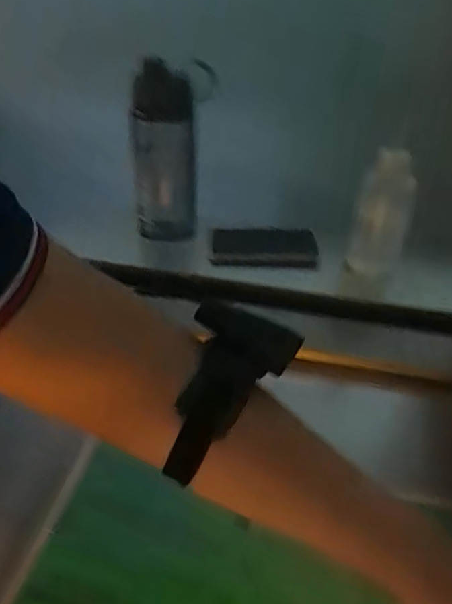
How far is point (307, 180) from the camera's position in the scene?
0.83m

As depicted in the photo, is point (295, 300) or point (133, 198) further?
point (133, 198)

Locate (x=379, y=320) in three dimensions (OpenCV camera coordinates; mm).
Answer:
(195, 23, 647)

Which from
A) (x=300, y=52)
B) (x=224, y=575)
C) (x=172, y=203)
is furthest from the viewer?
(x=172, y=203)

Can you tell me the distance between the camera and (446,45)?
12.86 inches

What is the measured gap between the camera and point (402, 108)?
49.5 centimetres

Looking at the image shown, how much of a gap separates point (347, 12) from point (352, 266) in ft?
1.27

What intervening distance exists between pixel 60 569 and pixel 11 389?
21.7cm

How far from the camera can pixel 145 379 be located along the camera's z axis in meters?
0.32

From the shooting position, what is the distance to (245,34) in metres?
0.62

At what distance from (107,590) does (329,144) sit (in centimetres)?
58.1

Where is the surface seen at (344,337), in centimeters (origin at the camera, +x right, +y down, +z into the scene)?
(15.3, 4.6, 65.4)

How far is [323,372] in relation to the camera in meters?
0.63

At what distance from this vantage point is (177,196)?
0.70m

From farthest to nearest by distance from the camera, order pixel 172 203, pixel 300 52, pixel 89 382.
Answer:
1. pixel 172 203
2. pixel 300 52
3. pixel 89 382

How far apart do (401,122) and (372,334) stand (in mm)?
257

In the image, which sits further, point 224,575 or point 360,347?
point 360,347

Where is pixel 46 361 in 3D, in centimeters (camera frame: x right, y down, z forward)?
(-10.7, 3.5, 30.5)

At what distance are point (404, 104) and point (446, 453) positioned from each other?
0.42 meters

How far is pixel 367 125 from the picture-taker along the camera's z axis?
22.93 inches

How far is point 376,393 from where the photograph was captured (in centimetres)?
62.8

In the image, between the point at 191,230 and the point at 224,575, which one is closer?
the point at 224,575

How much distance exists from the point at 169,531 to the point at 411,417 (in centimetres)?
33.1
